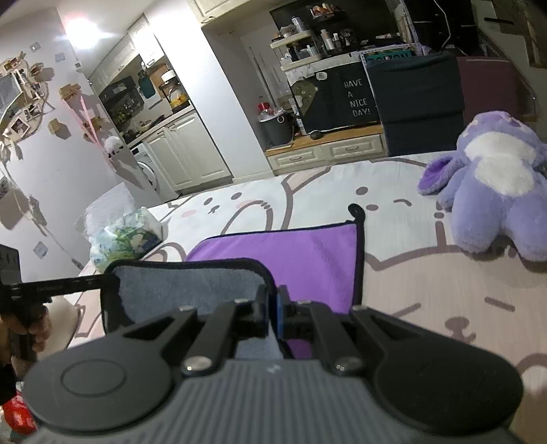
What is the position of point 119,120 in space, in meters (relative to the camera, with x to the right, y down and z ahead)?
(-2.145, -1.545, 2.823)

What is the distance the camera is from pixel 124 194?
0.486m

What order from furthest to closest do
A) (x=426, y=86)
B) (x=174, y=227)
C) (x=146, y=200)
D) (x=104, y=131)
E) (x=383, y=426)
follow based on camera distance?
1. (x=146, y=200)
2. (x=104, y=131)
3. (x=426, y=86)
4. (x=174, y=227)
5. (x=383, y=426)

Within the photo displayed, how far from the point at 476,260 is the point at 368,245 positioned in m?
0.130

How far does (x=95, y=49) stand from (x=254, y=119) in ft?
6.759

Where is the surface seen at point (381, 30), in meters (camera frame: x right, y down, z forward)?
(0.842, -1.565, 1.381)

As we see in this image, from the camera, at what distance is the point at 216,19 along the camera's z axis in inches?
54.31

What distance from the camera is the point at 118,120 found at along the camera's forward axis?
2.819 meters

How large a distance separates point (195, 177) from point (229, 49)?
4.619 ft

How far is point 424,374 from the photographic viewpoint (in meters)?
0.046

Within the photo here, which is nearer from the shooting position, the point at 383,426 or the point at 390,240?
the point at 383,426

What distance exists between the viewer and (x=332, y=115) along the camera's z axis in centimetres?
179.2

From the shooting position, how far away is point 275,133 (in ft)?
6.684

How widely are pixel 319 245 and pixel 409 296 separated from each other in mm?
131

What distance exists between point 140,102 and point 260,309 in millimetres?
3437

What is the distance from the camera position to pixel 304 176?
46.7 cm

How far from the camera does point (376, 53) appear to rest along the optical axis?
1.298 meters

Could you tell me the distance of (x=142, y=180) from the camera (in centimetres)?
117.7

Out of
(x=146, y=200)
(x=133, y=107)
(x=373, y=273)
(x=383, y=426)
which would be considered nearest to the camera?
(x=383, y=426)

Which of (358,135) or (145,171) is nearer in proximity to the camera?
(358,135)

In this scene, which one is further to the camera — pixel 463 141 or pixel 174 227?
pixel 174 227

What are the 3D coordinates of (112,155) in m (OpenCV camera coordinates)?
(-0.756, -0.359, 0.991)

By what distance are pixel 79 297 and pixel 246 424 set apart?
0.690m
